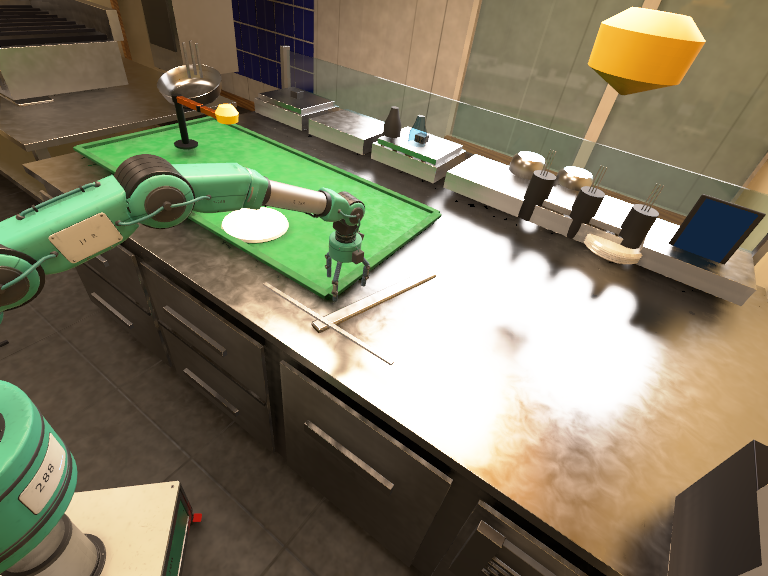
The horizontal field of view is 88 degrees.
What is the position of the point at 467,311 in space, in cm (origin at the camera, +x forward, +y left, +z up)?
(145.4, -30.3, -8.5)

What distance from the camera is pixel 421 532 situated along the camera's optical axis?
4.380ft

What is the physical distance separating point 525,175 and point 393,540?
180.2cm

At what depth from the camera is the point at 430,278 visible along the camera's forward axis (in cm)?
155.5

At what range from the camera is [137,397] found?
6.699ft

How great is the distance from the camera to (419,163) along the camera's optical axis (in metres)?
2.14

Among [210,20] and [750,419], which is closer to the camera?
[750,419]

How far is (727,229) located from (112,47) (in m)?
3.77

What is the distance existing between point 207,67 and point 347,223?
263.2 centimetres

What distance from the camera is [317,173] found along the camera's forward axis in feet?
6.98

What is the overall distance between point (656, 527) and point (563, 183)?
1.56m

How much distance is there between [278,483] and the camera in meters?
1.80

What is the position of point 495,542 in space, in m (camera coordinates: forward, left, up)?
(1.008, -0.281, -0.641)

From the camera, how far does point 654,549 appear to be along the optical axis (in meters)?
0.91

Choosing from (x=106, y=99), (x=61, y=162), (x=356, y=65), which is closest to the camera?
(x=61, y=162)

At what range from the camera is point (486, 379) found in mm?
1225

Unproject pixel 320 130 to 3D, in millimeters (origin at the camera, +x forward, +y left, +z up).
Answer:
(2423, 384, 953)

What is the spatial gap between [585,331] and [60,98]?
3492 millimetres

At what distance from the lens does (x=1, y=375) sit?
2.04 m

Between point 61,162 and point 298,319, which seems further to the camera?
point 61,162

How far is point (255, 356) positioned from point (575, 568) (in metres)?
1.11

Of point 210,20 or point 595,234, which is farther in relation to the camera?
point 210,20

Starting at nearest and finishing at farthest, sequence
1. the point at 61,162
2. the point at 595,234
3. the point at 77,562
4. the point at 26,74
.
the point at 77,562 → the point at 595,234 → the point at 61,162 → the point at 26,74
